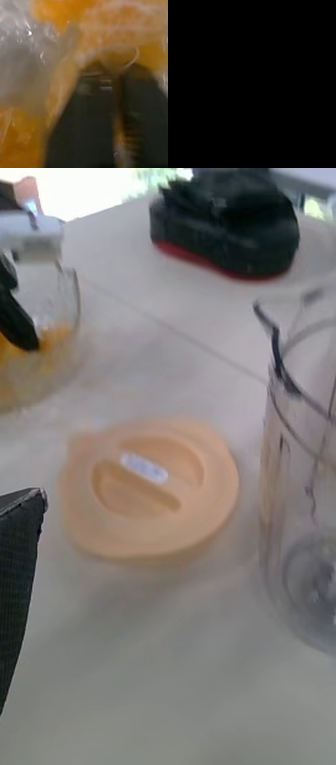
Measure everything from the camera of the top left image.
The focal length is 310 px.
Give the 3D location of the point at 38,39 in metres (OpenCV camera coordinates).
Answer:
(-0.015, -0.015, 0.100)

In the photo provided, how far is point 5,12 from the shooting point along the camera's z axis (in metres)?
0.102

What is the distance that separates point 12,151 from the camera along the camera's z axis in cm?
9.3

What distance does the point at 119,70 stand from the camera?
0.301 feet

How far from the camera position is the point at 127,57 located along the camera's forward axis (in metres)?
0.092

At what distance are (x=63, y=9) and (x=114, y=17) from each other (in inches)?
0.63

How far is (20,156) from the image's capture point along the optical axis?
96mm

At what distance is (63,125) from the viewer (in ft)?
0.235

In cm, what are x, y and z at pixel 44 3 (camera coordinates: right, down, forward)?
(-1.2, -2.5, 9.2)

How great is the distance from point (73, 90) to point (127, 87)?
1.4 centimetres

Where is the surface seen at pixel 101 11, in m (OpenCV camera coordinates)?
(0.005, -0.021, 0.087)

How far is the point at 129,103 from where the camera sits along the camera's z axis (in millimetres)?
76

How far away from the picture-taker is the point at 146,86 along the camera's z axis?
0.272ft

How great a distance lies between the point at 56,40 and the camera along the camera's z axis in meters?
0.095
